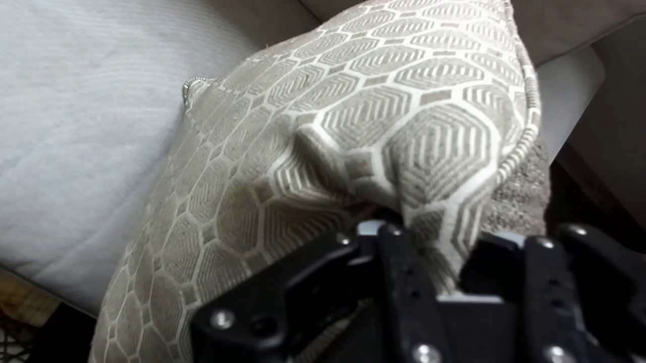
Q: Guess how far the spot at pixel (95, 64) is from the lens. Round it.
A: It's roughly 53 centimeters from the lens.
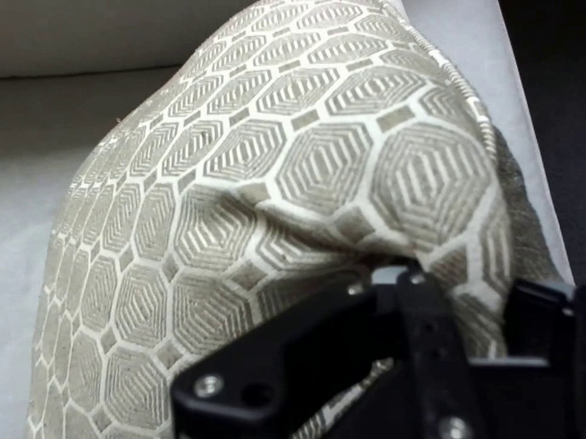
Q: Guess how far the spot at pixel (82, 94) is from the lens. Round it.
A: It's roughly 69 centimeters from the lens.
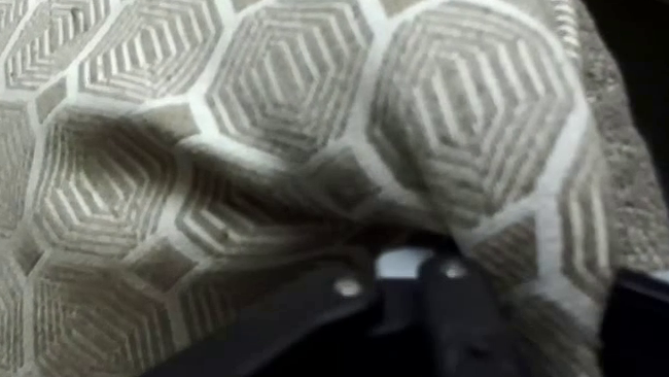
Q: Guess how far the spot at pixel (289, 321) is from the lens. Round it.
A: It's roughly 11 centimeters from the lens.
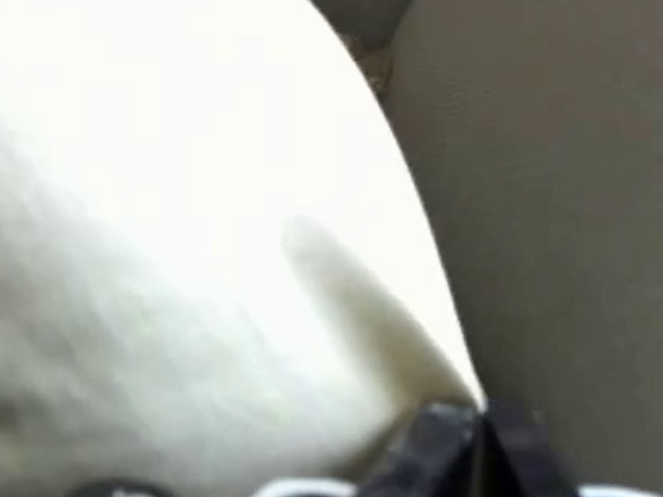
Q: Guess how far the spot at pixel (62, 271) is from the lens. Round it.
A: It's roughly 14 centimeters from the lens.
